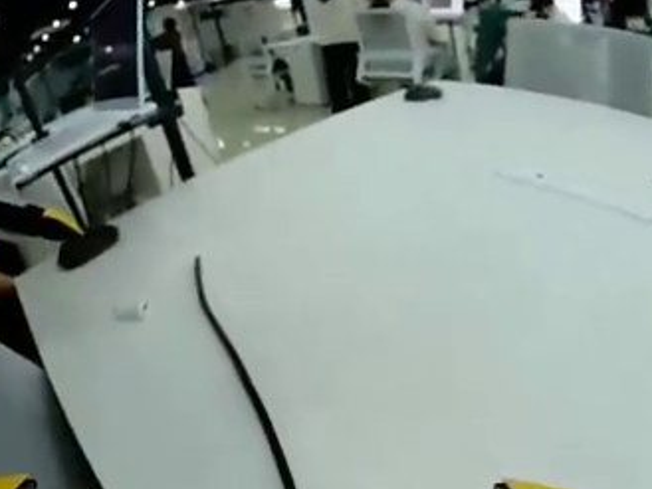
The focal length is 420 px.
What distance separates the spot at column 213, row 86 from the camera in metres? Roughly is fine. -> ~5.2 meters.
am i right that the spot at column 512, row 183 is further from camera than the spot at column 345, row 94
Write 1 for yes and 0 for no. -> 0
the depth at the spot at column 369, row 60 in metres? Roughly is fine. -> ~3.0 meters.
